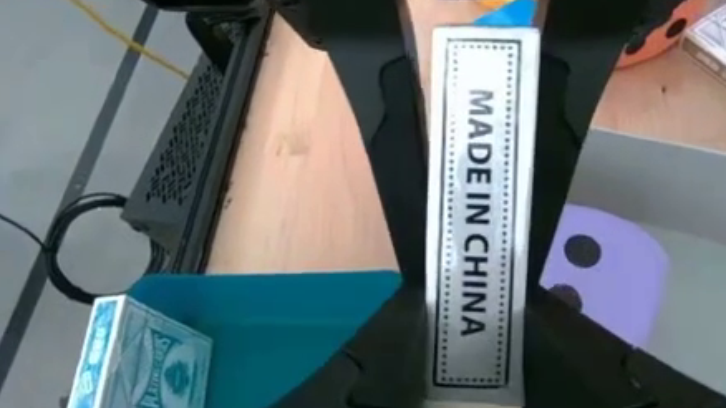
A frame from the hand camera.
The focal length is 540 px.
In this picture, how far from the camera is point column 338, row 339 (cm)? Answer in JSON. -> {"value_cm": 34.9}
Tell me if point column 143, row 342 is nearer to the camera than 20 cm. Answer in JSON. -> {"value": false}
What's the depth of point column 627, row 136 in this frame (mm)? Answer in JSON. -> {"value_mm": 270}
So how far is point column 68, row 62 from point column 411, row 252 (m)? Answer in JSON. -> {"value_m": 2.354}
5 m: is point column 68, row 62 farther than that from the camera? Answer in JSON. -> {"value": false}
